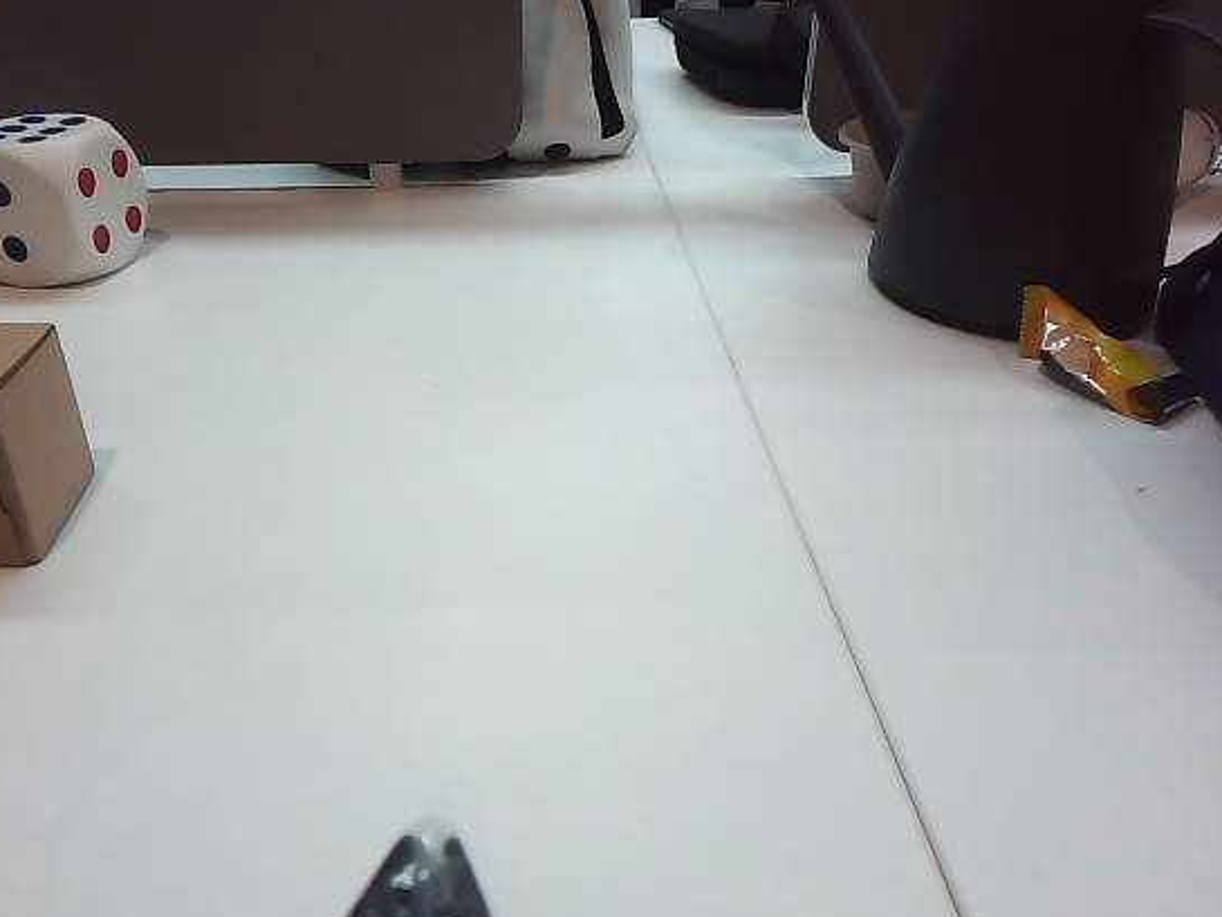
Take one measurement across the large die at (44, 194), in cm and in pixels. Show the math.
Actual size ≈ 10.1 cm
Opposite edges: (29, 116), (63, 283)
Size in the image = √((63 - 29)² + (283 - 116)²) = 170 px
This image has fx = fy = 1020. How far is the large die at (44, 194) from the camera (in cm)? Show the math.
Depth = focal length × actual size / size in the image = 1020 × 10.1 / 170 = 60.6 cm
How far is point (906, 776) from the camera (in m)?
0.282
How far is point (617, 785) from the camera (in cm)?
28.1
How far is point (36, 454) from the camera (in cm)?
37.1
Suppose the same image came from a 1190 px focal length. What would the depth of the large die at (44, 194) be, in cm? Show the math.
Depth = focal length × actual size / size in the image = 1190 × 10.1 / 170 = 70.7 cm
